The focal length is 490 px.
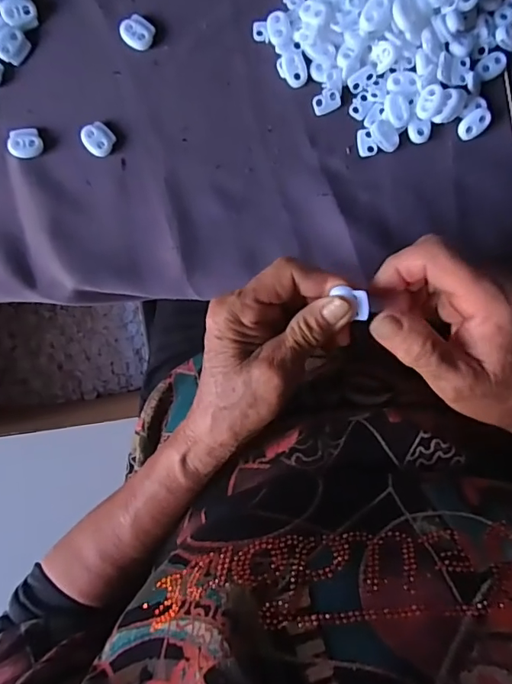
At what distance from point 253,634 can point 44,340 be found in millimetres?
741

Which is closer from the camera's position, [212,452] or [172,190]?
[212,452]

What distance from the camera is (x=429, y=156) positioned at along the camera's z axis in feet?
1.102

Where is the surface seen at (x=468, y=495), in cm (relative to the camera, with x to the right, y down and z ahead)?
(10.3, 7.5, 23.8)

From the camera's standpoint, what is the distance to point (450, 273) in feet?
0.786

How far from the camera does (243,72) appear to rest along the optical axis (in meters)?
0.330

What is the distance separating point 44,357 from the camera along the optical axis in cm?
82.0

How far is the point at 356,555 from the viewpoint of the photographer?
21.2cm

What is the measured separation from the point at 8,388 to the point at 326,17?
30.36 inches

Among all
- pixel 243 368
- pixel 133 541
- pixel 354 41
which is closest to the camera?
pixel 243 368

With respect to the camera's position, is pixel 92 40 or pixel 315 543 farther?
pixel 92 40

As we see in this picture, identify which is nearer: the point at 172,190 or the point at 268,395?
the point at 268,395

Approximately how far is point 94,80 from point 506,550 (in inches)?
14.30

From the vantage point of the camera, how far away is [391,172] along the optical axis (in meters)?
0.337

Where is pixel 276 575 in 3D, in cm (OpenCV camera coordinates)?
(0.9, 9.8, 20.6)

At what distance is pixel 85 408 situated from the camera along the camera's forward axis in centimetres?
80.8

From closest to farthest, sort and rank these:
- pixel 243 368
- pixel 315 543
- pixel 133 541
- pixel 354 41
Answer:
pixel 315 543 < pixel 243 368 < pixel 133 541 < pixel 354 41

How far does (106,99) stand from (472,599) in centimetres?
35.3

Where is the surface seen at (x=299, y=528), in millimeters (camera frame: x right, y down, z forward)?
(20, 85, 223)

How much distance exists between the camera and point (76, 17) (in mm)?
330

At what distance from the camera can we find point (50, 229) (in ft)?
1.082

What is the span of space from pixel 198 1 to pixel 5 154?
0.541 ft

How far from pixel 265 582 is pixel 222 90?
29.8cm
